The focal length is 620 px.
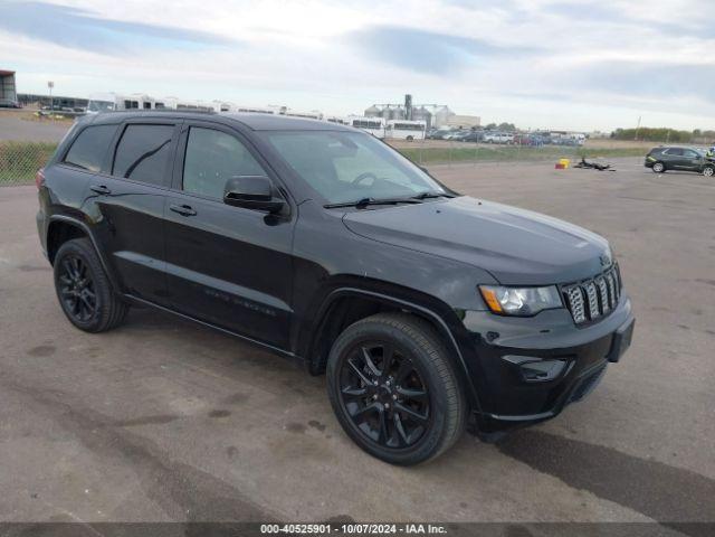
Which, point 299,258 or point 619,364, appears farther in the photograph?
point 619,364

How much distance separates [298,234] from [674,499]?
7.64 feet

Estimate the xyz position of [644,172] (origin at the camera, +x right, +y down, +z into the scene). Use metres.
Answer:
(14.87, -4.96, 31.95)

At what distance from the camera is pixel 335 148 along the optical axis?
4.09 metres

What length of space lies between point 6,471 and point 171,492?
2.82 feet

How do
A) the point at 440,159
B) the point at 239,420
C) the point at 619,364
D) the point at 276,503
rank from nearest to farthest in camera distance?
1. the point at 276,503
2. the point at 239,420
3. the point at 619,364
4. the point at 440,159

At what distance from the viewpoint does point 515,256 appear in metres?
2.97

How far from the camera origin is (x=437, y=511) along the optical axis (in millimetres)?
2885

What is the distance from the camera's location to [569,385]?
2.95 m

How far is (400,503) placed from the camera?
9.62 feet

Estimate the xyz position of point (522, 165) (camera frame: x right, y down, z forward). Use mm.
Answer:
(9201, -5770, 34375)

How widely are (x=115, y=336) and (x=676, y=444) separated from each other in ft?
13.2

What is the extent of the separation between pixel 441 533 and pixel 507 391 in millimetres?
697

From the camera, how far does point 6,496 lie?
2.86 m

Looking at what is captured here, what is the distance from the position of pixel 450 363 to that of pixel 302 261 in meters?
0.98

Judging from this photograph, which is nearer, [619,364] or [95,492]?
[95,492]

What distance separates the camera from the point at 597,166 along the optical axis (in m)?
31.4

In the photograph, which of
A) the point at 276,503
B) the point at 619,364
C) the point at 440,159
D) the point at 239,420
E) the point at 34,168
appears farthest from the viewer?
the point at 440,159

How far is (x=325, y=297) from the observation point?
329cm

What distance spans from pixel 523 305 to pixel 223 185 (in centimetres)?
200

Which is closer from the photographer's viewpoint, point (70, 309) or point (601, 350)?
point (601, 350)

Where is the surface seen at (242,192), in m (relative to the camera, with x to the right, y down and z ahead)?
(-0.62, -0.41, 3.33)

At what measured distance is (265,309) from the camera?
3.57 m
